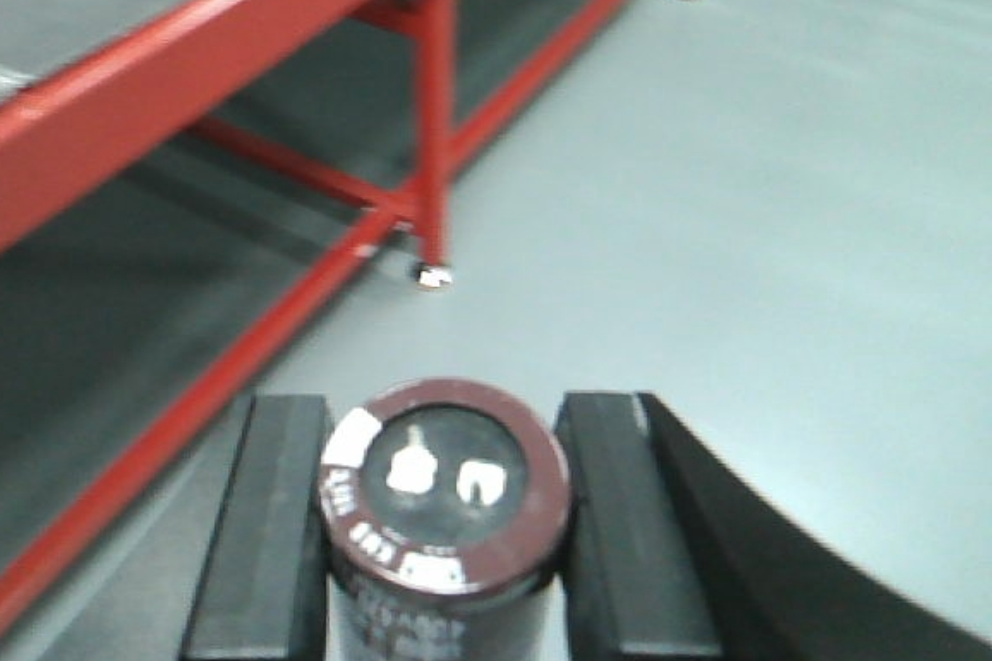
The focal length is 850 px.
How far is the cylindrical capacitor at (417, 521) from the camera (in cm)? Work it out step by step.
Real span ≈ 3.0 cm
Endpoints: (326, 521), (567, 521)
Apparent span = 567 − 326 = 241 px
Depth = focal length × real span / apparent span = 850 × 3.0 / 241 = 10.6 cm
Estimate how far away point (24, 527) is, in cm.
124.7
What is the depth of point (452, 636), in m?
0.105
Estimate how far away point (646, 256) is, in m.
1.657
